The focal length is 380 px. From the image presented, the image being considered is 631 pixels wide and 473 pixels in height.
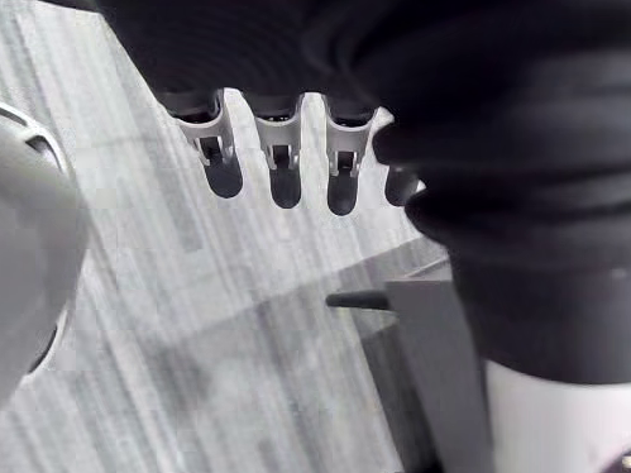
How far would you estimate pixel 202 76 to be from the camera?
8.1 cm

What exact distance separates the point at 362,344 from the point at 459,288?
687 mm

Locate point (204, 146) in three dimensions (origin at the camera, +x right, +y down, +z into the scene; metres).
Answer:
(-0.039, -0.032, 0.139)

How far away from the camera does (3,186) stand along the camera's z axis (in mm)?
190

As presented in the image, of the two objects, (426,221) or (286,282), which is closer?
(426,221)

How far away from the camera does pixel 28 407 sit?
491 mm

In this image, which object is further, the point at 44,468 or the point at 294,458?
the point at 294,458

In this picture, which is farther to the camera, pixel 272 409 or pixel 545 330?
pixel 272 409

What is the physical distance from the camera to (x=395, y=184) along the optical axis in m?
0.16

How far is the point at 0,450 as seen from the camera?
47.4 cm

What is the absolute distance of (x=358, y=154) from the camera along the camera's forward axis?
147 millimetres

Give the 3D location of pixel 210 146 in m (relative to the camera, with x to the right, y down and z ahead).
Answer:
(-0.037, -0.032, 0.140)

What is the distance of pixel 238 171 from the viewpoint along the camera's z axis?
0.539 ft

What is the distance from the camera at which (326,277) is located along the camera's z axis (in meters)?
0.70

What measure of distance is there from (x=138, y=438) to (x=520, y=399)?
0.61 m

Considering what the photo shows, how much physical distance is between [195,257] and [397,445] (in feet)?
1.75

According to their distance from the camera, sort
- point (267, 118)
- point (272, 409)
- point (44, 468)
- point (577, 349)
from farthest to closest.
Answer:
point (272, 409)
point (44, 468)
point (267, 118)
point (577, 349)

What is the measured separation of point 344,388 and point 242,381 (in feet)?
0.64

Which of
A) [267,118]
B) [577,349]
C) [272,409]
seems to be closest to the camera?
[577,349]

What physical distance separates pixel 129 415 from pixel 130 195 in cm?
30.8

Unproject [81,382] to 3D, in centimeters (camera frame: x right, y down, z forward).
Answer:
(-30.8, 19.3, 51.9)

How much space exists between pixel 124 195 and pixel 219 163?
1.553ft

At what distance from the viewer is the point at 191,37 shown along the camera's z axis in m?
0.07
